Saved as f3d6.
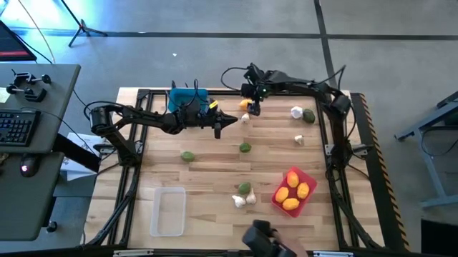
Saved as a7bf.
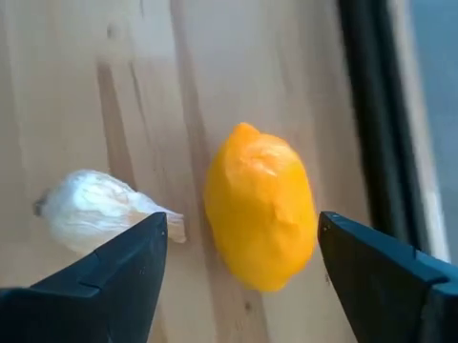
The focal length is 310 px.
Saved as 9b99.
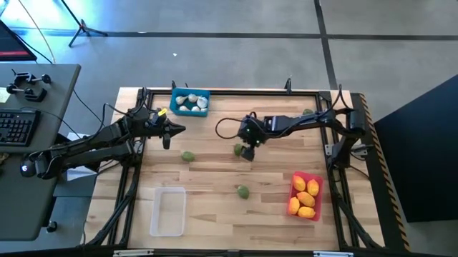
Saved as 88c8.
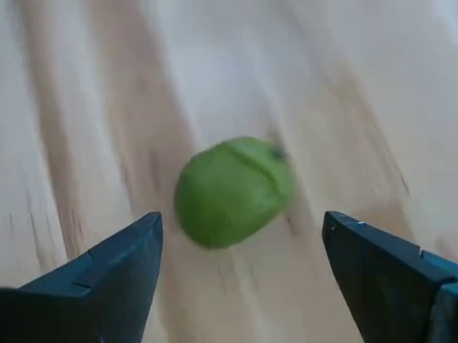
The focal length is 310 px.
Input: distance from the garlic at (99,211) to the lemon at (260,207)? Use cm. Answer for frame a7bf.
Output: 6.8 cm
